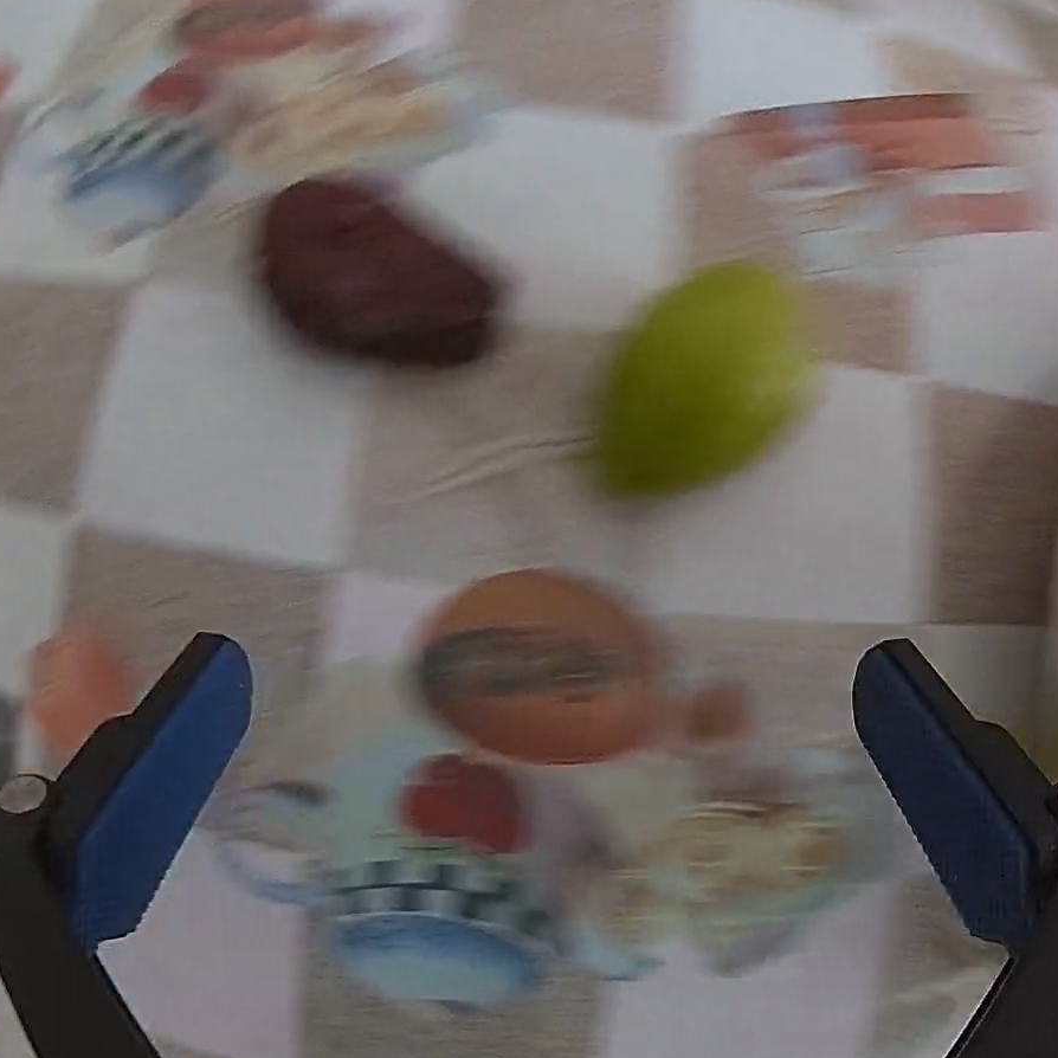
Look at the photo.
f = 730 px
Prompt: Once the picture is given a quarter turn to the right, is the green fruit at (714, 369) positioned higher or lower than the dark brown wrinkled fruit at (366, 284)?
Response: lower

Prompt: If someone pokes the left side of the green fruit at (714, 369) from the camera's perspective, does it slide farther or closer with respect to the dark brown wrinkled fruit at (366, 284)?
Response: farther

